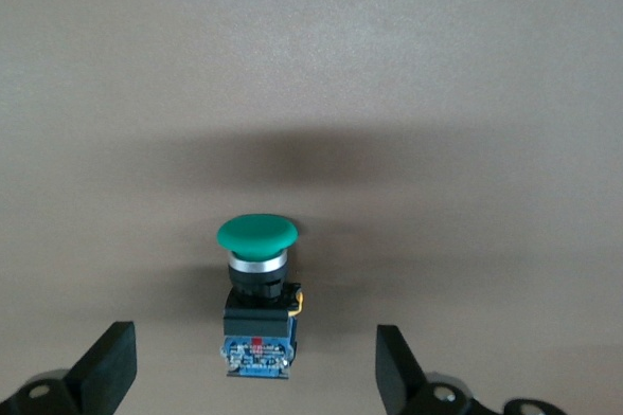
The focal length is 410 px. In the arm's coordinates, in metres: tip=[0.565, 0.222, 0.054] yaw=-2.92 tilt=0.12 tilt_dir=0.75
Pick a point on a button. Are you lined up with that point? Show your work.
Button: at (257, 295)
Where the gripper would land: (270, 299)
Offset right in the picture ≈ -0.006 m
Offset up in the picture ≈ 0.000 m
Picture right, in the arm's axes = (cos(yaw), sin(yaw)) = (cos(-2.92), sin(-2.92)) = (-0.976, -0.220)
Picture up, in the arm's axes = (-sin(yaw), cos(yaw)) = (0.220, -0.976)
Move = offset right × picture right + offset up × picture up = -0.006 × (-0.976, -0.220) + 0.000 × (0.220, -0.976) = (0.006, 0.001) m
Target = tip + move = (0.565, 0.222) + (0.006, 0.001) = (0.571, 0.223) m
Length of the move = √(0.006² + 0.001²) = 0.006 m
Lined up (within 0.02 m)? 0.006 < 0.02, so yes
